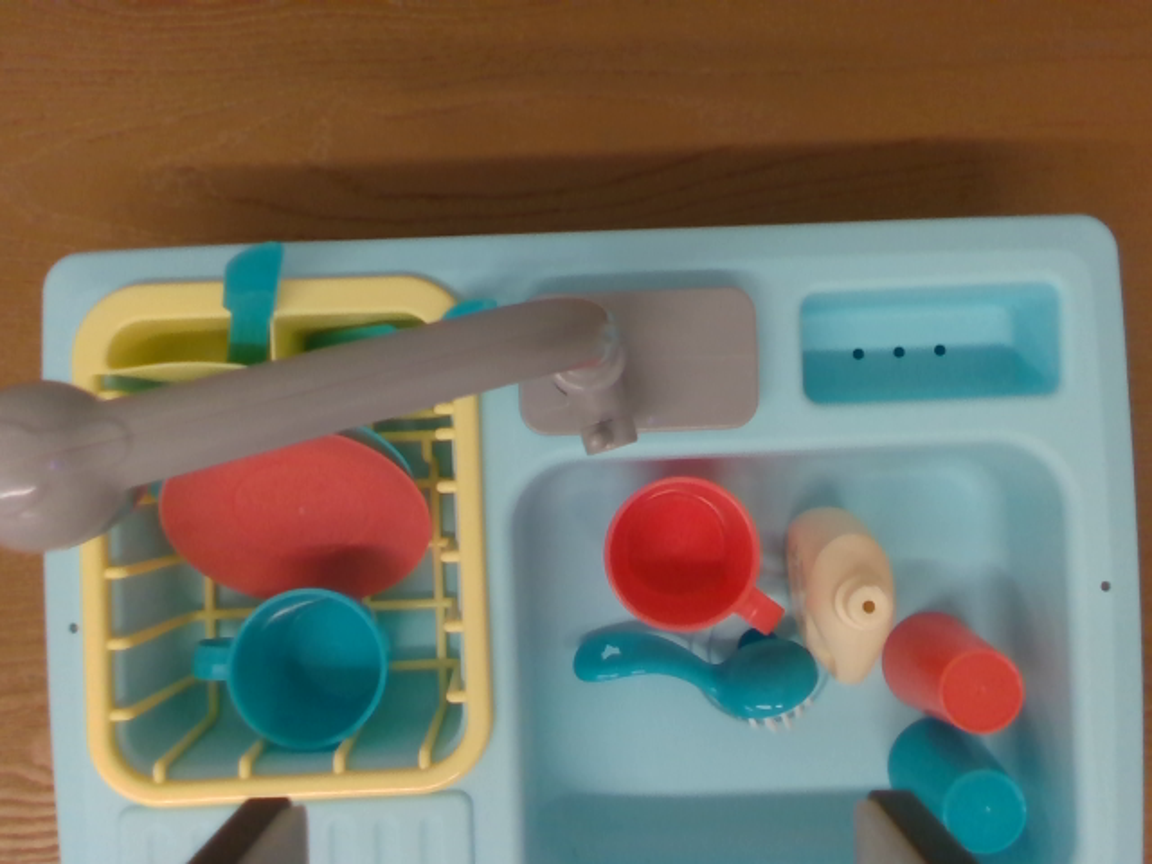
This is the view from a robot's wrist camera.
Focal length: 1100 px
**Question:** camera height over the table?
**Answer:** Roughly 19.4 in

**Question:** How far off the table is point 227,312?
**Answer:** Roughly 4.2 in

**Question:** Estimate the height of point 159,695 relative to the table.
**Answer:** Roughly 3.0 in

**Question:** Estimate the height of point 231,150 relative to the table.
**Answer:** Roughly 0.0 in

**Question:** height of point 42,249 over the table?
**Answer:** Roughly 0.0 in

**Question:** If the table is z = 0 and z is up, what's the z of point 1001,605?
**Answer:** Roughly 1.4 in

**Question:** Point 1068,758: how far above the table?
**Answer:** Roughly 3.0 in

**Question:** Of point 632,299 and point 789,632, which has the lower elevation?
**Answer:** Point 789,632

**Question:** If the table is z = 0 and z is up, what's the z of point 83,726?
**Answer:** Roughly 3.9 in

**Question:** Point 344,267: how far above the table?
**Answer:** Roughly 4.1 in

